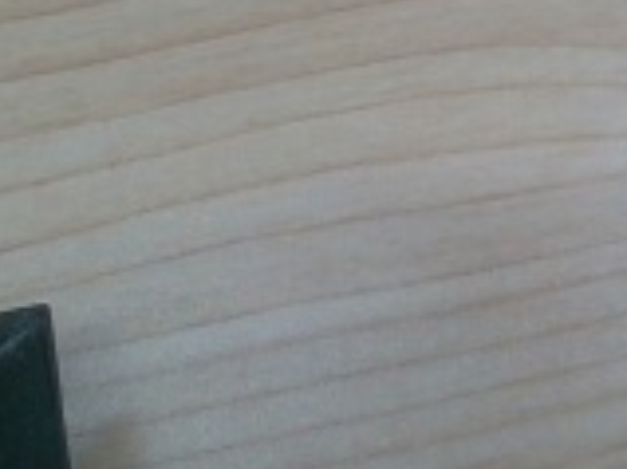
sensor-to-pixel (242,415) distance: 10.3 centimeters.
pixel (360,5) camera depth: 13.3 centimeters.
deeper of pixel (565,45) and pixel (76,435): Pixel (565,45).
dist pixel (360,5) to pixel (565,45): 3.1 centimeters.
range to pixel (487,329): 10.6 centimeters.
